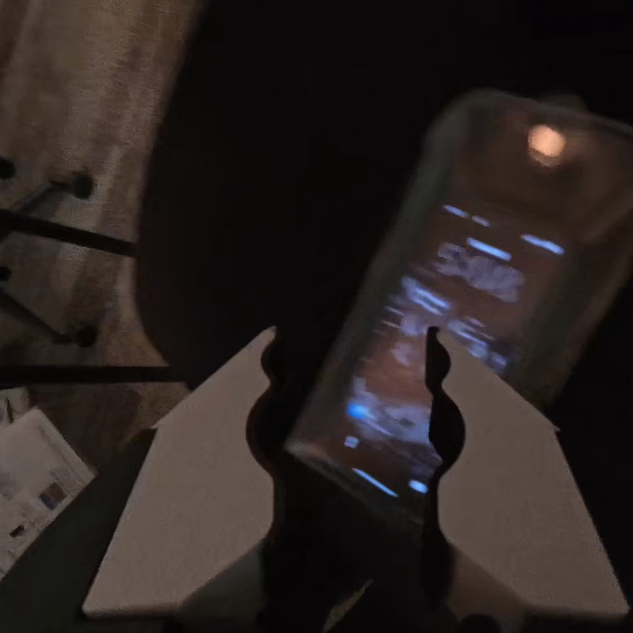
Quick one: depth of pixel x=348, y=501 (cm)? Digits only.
27.1
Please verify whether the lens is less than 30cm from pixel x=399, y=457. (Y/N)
Y
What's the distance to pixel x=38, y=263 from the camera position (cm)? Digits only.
145.4
